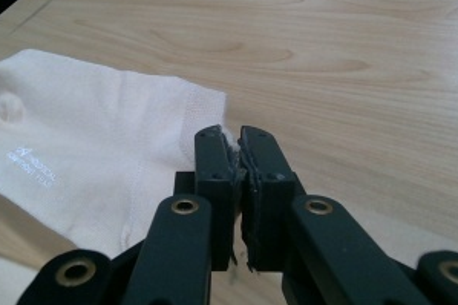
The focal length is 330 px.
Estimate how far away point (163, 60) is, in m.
0.28
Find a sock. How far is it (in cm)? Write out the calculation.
Location: (77, 141)
Opposite edges: (28, 210), (116, 71)
Size in the image = sqrt((116 - 28)**2 + (210 - 71)**2) = 165 px
Physical size ~ 8.2 cm
Depth = focal length * physical size / size in the image = 330 * 8.2 / 165 = 16.4 cm
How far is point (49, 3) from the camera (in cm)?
42.4
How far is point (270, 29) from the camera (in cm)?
26.0
